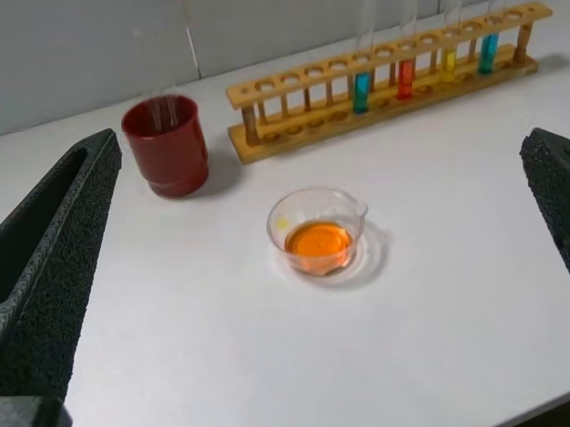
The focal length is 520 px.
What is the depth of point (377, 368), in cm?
39.5
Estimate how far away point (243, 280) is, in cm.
47.4
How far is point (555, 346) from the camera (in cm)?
39.1
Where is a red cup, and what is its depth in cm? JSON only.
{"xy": [164, 138], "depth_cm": 52.2}
